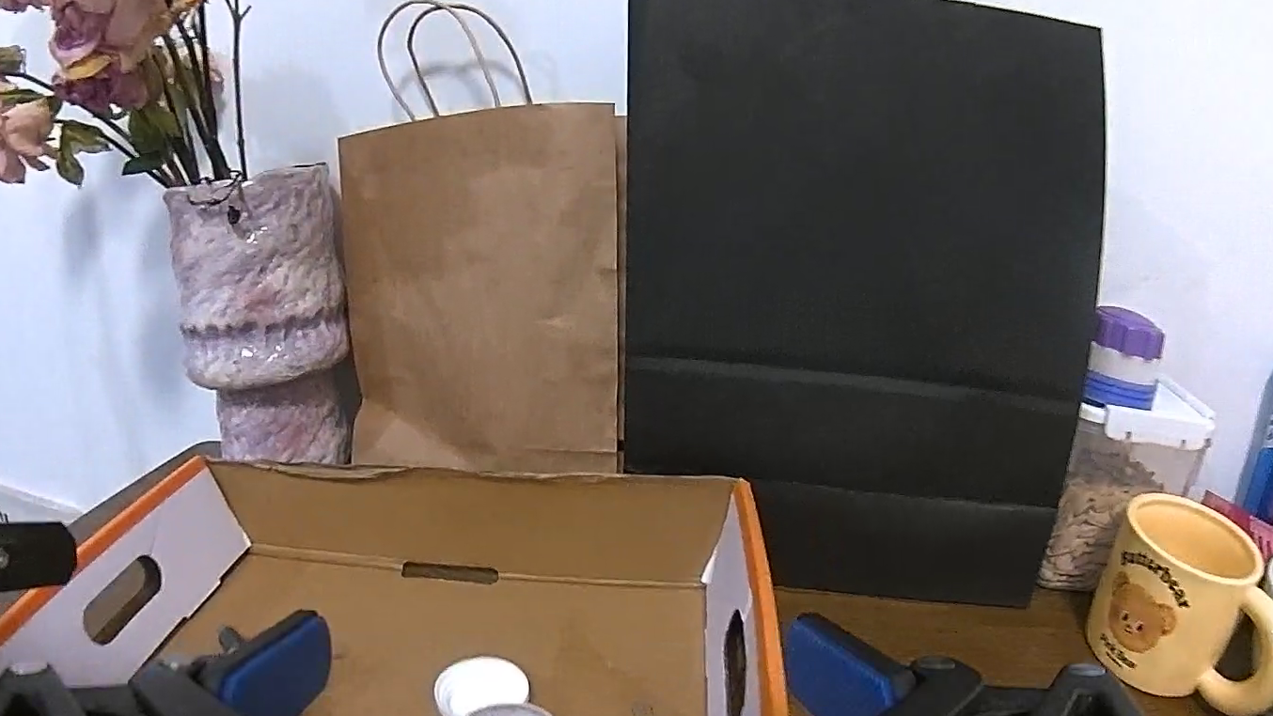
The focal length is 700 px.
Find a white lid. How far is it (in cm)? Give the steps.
Position in the image: (481, 689)
Edges: (435, 702), (522, 670)
Size in the image = sqrt((522 - 435)^2 + (702 - 670)^2) = 93 px
Physical size: about 4.2 cm
Distance from the camera = focal length * physical size / size in the image = 700 * 4.2 / 93 = 31.6 cm
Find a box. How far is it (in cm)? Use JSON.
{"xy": [463, 480], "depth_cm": 38.2}
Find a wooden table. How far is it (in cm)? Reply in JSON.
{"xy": [935, 620], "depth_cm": 34.5}
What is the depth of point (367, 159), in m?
0.445
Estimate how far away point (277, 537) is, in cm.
42.2
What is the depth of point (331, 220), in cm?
46.5
